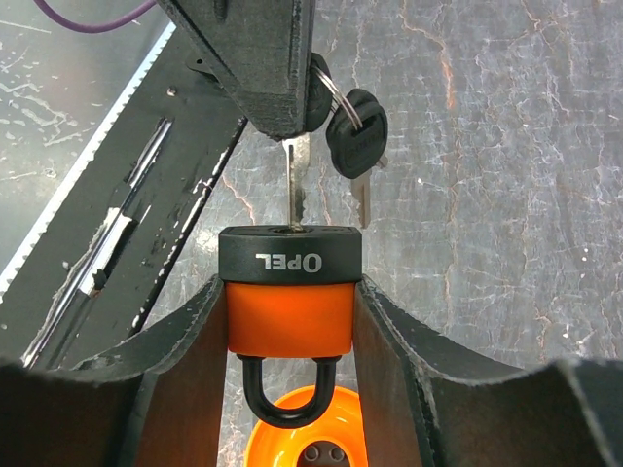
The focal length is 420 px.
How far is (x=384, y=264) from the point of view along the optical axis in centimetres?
32.1

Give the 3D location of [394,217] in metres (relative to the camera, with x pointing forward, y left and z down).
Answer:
(0.335, -0.065, -0.013)

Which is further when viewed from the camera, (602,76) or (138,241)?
(602,76)

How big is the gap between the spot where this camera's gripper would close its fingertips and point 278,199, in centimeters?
20.4

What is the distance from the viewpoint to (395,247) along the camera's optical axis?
0.326 meters

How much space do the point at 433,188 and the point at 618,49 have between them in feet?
0.741

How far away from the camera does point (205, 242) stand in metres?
0.336

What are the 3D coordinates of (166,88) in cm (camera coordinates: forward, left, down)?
(39.5, 13.8, -13.8)

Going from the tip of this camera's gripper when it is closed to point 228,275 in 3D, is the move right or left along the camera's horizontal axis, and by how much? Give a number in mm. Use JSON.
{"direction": "left", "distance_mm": 20}

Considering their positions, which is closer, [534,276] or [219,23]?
[219,23]

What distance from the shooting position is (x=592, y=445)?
0.112 feet

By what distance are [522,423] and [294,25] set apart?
10.4 centimetres

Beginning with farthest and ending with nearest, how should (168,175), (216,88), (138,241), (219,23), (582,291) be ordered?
1. (216,88)
2. (168,175)
3. (138,241)
4. (582,291)
5. (219,23)

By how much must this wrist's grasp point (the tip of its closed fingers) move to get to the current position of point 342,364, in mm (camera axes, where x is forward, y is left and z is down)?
(146, -28, 74)

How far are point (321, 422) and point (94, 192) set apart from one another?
265 millimetres

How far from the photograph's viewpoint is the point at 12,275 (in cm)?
33.1

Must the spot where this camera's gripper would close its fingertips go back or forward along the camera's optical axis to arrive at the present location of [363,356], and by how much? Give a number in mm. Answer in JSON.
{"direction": "back", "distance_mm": 28}

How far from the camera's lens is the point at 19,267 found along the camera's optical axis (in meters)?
0.334

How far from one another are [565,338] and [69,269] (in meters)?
0.373

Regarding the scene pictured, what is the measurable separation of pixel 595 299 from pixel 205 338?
306 mm

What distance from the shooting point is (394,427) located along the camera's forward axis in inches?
3.29

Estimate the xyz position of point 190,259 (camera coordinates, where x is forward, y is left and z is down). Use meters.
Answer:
(0.331, 0.096, 0.021)

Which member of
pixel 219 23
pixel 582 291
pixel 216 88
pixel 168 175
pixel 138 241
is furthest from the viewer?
pixel 216 88

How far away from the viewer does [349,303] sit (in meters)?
0.136

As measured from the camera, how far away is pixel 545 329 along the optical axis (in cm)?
29.7

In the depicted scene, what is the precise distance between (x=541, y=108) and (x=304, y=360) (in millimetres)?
292

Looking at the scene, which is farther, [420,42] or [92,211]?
[420,42]
